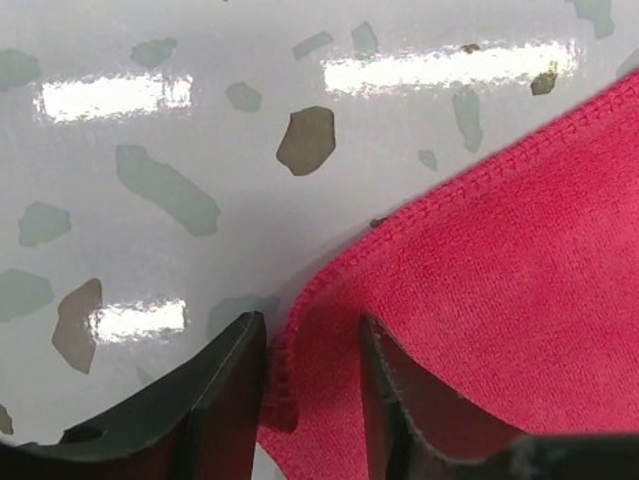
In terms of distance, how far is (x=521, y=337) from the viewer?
0.158 m

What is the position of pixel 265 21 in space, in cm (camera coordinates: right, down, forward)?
(-1.3, -5.5, 13.3)

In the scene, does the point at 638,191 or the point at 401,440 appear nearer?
the point at 401,440

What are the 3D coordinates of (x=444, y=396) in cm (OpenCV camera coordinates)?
(2.1, 2.6, 8.8)

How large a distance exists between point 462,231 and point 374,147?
34 millimetres

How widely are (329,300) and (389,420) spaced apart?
0.232 feet

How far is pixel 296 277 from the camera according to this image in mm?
150

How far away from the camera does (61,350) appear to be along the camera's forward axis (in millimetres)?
150

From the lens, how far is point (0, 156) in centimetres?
13.6

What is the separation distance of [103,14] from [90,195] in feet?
0.147

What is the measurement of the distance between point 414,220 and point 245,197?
46 millimetres

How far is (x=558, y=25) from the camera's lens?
5.51 inches

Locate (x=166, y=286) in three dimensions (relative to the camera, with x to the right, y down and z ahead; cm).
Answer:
(-4.2, 1.3, 14.8)

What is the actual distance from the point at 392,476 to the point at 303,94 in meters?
0.096

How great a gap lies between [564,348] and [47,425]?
0.153 metres

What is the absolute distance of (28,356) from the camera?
0.489 ft

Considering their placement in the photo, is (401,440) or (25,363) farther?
(25,363)

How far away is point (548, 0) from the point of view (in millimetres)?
138

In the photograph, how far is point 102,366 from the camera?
15.2cm

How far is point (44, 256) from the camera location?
0.143 metres
